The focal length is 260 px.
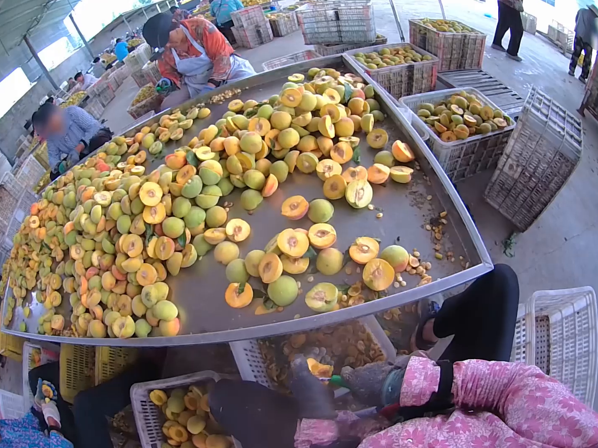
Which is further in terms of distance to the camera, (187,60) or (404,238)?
(187,60)

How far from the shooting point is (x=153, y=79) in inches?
60.02

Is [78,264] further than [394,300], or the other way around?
[78,264]

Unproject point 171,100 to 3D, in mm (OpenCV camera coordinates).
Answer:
(-731, -717, 1225)

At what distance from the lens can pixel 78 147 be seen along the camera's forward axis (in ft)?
3.831

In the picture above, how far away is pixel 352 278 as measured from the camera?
1.694 feet

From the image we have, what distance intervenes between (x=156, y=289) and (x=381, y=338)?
0.553 m

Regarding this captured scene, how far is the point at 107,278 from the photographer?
57.3 cm

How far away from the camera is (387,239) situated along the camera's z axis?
551 millimetres

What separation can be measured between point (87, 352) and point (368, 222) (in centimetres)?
130.9

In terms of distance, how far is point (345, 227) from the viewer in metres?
0.590

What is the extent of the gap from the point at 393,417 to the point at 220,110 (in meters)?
1.208

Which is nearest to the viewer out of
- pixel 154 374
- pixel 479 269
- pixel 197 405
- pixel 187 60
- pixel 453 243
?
pixel 479 269

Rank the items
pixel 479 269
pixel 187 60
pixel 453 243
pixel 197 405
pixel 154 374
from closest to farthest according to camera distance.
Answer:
1. pixel 479 269
2. pixel 453 243
3. pixel 197 405
4. pixel 154 374
5. pixel 187 60

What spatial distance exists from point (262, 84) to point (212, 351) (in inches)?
45.71

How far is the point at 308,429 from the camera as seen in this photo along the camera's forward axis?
31.3cm

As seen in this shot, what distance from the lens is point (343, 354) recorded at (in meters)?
0.585

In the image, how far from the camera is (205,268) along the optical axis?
24.34 inches

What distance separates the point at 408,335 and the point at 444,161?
0.678 m

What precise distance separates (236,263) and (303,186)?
0.937 ft

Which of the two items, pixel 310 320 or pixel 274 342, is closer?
pixel 310 320

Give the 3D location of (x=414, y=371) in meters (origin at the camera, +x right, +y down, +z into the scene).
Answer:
(0.173, 0.218, 0.308)

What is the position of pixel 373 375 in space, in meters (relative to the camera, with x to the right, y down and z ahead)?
(0.118, 0.237, 0.340)
